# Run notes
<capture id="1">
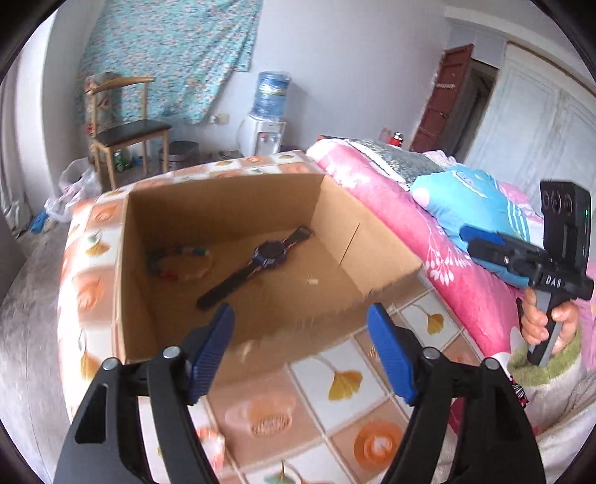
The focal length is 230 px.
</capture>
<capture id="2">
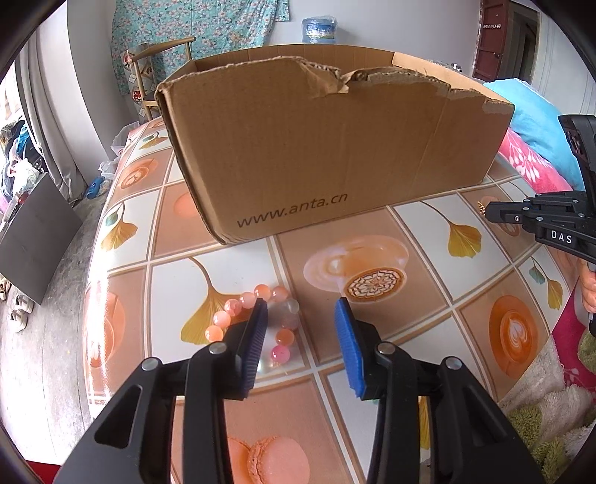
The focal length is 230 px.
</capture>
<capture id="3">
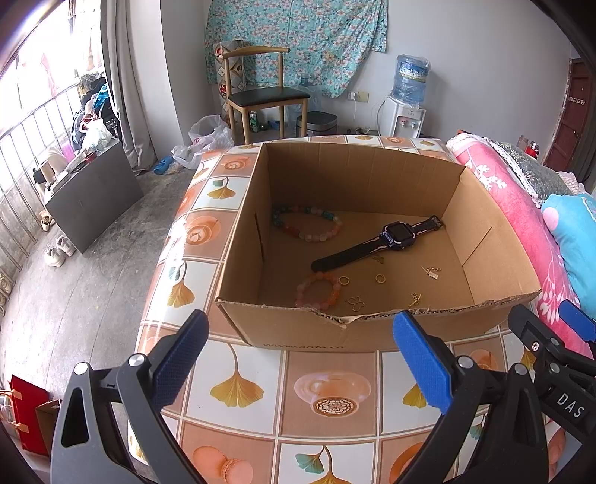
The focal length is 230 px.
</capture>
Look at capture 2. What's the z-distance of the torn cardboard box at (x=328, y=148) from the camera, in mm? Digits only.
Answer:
113
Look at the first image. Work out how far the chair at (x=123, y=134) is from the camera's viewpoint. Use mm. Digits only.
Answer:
781
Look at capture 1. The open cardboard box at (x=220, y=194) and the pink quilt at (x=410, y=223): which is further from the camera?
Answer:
pink quilt
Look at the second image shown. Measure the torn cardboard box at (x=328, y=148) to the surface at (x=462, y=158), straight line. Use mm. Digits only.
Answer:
139
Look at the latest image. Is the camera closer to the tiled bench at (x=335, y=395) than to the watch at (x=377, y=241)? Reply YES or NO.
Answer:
YES.
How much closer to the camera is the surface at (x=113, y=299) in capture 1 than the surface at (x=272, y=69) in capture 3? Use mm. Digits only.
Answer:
1081
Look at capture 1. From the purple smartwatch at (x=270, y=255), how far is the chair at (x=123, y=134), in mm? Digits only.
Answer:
1116
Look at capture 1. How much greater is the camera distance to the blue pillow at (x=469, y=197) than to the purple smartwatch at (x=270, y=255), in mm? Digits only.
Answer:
95
